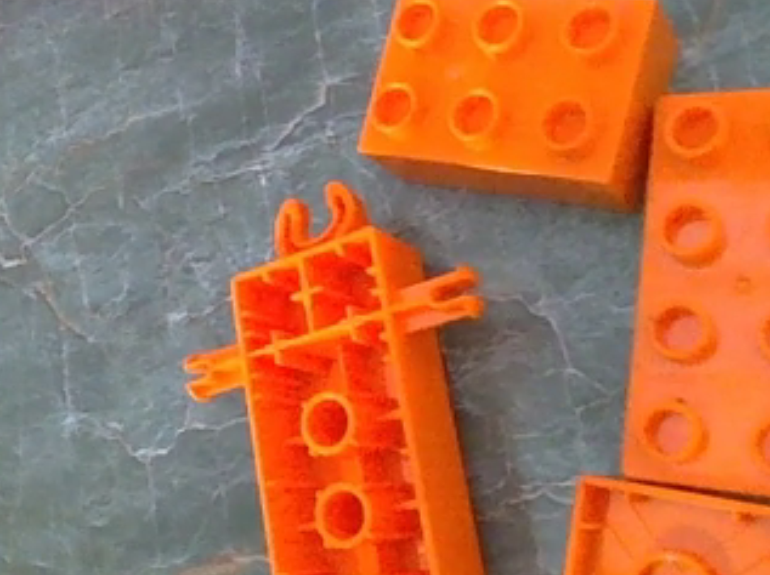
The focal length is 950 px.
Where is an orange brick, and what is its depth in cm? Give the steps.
Location: (754, 231)
Edges: (732, 491), (763, 90)
Span in pixels = √((763 - 732)² + (491 - 90)²) = 402 px
True span ≈ 6.3 cm
Distance = focal length · true span / span in pixels = 950 · 6.3 / 402 = 14.9 cm
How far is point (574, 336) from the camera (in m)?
0.168
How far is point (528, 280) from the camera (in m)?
0.174
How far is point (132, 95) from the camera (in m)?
0.236
